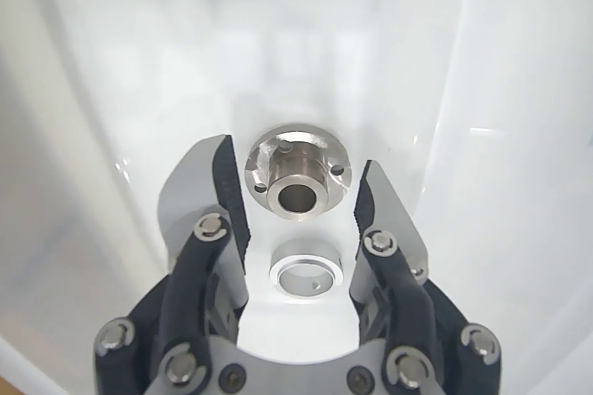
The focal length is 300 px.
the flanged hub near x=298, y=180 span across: 0.05 meters
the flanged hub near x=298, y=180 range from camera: 0.14 meters
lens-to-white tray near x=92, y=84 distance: 0.14 meters
